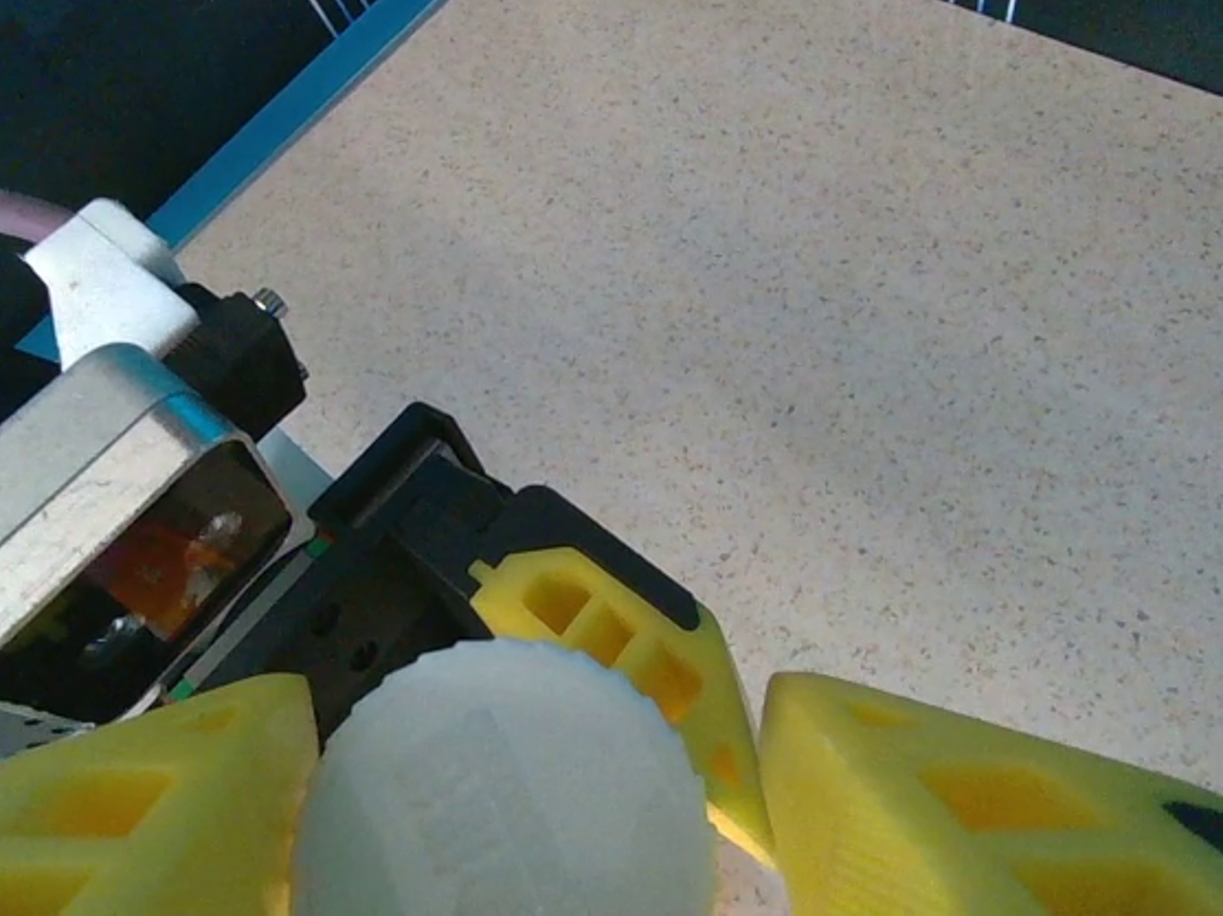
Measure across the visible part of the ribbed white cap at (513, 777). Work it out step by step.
Actual size ≈ 3.5 cm
Edge pixels: (315, 777), (697, 777)
Apparent size = 697 - 315 = 382 px
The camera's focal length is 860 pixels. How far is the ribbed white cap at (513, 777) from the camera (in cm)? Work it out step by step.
Depth = focal length × actual size / apparent size = 860 × 3.5 / 382 = 7.9 cm
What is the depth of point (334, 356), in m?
0.56
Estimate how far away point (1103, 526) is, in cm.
37.0
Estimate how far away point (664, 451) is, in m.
0.45
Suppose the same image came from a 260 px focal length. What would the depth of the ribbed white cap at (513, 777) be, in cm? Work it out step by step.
Depth = focal length × actual size / apparent size = 260 × 3.5 / 382 = 2.4 cm
